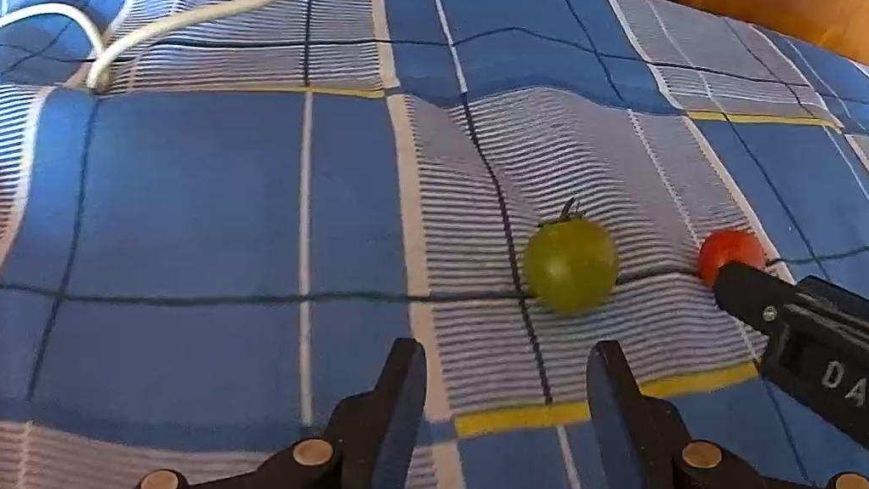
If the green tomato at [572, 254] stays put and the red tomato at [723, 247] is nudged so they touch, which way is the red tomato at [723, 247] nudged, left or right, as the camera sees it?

left

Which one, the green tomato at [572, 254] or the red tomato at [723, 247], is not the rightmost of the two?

the green tomato

